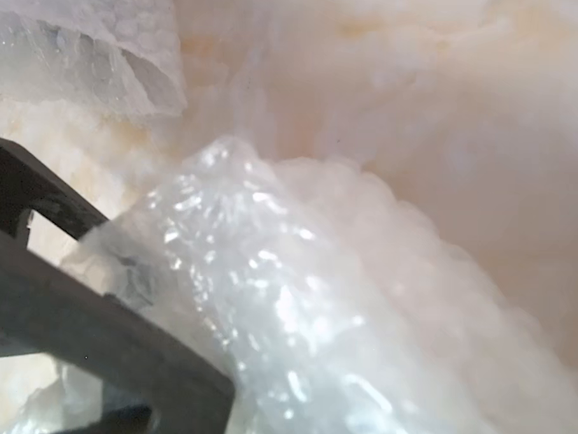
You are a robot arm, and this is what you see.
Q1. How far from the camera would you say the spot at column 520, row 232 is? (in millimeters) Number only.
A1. 127

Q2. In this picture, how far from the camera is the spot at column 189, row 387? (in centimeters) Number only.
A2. 8.2

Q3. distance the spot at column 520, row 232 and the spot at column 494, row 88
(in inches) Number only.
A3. 1.6

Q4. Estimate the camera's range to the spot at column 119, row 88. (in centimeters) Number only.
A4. 19.6

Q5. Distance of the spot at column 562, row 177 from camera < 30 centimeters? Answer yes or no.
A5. yes

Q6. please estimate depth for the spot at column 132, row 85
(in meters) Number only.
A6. 0.190

